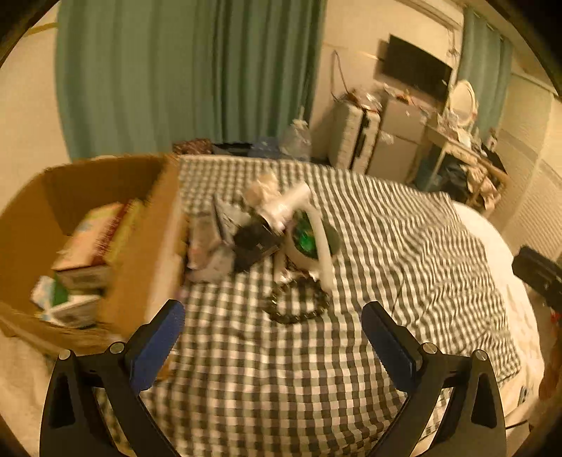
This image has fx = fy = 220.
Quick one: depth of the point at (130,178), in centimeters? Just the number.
23.2
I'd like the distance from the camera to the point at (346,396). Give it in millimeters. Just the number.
182
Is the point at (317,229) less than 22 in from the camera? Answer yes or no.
Yes
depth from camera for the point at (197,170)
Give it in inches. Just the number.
17.2
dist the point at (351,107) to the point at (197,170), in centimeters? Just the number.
137.6
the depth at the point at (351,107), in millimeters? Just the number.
1276
